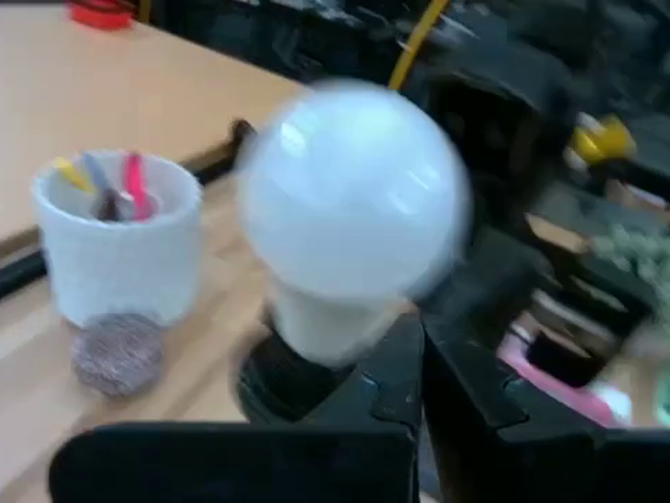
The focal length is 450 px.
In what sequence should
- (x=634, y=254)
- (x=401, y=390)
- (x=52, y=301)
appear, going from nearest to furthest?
1. (x=401, y=390)
2. (x=52, y=301)
3. (x=634, y=254)

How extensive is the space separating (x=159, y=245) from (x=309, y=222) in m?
0.249

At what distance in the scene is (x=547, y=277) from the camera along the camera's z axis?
0.180 meters

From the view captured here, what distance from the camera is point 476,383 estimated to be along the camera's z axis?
0.220 feet

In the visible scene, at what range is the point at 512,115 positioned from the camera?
17.3 centimetres

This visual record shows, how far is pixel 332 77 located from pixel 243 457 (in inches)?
103.76

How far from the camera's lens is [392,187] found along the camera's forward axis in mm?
138

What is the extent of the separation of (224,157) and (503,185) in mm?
576

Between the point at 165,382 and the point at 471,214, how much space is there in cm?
29.2

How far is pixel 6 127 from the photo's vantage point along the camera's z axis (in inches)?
25.20

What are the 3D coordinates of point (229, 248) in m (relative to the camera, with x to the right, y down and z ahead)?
(-0.121, -0.004, 0.531)

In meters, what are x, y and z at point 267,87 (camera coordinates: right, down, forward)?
(-0.150, -0.365, 1.020)

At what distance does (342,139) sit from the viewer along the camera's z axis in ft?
0.460

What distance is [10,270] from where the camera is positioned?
430 millimetres

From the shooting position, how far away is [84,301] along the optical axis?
368 mm

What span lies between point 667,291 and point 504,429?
516 mm

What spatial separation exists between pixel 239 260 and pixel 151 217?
0.151 metres

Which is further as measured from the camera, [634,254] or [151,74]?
[151,74]

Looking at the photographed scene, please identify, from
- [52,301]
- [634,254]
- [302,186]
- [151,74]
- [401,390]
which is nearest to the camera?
[401,390]

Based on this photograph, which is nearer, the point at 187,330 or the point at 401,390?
the point at 401,390

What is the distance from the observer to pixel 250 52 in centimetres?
256.2

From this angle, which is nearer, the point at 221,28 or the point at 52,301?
the point at 52,301

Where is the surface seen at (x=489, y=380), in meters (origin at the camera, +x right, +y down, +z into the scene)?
(0.024, 0.020, 0.067)
